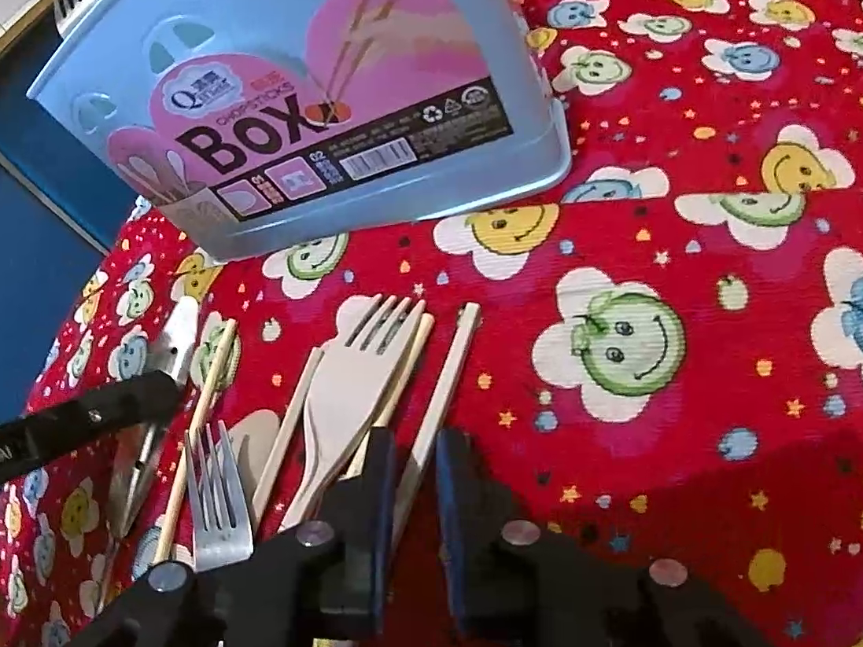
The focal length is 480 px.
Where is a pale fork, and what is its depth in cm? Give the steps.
Position in the image: (355, 371)
Endpoints: (284, 517), (392, 296)
Apparent size = √((392 - 284)² + (517 - 296)²) = 246 px
True size ≈ 7.5 cm
Depth = focal length · true size / apparent size = 480 · 7.5 / 246 = 14.6 cm
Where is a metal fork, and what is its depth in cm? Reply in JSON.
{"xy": [215, 495], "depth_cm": 14.1}
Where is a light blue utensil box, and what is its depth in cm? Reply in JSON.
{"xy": [312, 62], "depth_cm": 12.8}
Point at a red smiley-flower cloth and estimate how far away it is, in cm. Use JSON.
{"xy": [757, 343], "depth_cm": 9.2}
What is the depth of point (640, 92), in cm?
17.0
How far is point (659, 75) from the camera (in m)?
0.170
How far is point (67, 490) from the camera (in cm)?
19.3
